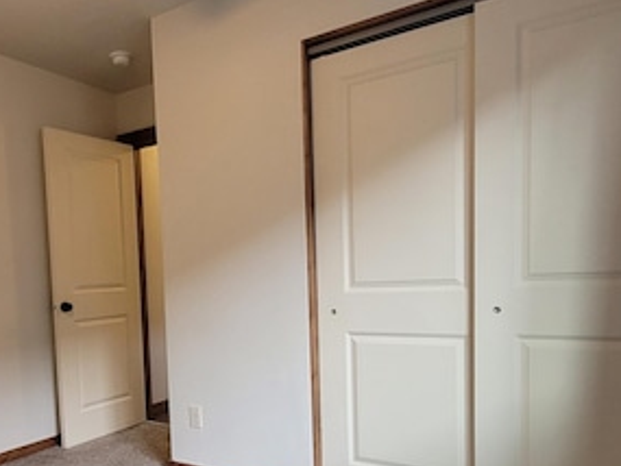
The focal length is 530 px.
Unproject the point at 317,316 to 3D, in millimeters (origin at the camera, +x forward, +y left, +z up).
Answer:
(2414, 0, -392)

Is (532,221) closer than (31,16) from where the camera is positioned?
Yes

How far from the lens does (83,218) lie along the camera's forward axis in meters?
3.27

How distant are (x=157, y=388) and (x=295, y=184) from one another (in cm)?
249

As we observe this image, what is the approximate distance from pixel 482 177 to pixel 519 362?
0.68 metres

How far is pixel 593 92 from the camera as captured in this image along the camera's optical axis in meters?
2.08

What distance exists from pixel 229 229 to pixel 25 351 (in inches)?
61.2

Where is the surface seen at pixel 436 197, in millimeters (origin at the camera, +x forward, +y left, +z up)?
(2264, -439, 112)

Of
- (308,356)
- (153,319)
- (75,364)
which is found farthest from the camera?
(153,319)

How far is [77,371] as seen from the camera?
306cm

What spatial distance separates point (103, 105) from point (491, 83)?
8.73 feet

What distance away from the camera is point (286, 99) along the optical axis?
2.49m

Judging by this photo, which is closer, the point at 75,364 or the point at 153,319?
the point at 75,364

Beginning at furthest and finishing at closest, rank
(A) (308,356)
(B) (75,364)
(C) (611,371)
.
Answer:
(B) (75,364) → (A) (308,356) → (C) (611,371)

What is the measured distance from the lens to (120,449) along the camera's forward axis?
2936 mm

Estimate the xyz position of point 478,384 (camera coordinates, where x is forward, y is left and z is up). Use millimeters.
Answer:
(2133, -591, -591)

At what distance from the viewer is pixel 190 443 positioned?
257cm

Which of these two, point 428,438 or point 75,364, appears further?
point 75,364

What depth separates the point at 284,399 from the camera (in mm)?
2397

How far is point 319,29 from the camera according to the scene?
2.46m

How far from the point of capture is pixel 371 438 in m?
2.31

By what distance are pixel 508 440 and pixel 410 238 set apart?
33.1 inches

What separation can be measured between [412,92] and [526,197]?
1.95 ft
